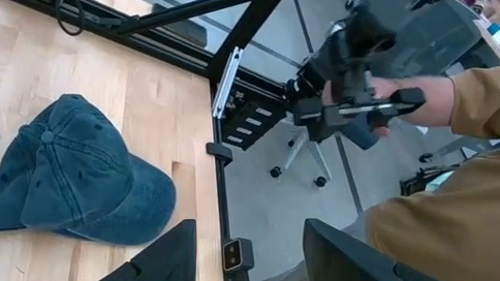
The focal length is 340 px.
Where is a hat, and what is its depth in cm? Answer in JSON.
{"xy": [75, 188], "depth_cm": 41.5}
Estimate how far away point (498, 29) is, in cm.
290.4
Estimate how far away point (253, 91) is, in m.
0.822
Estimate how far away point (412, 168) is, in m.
3.206
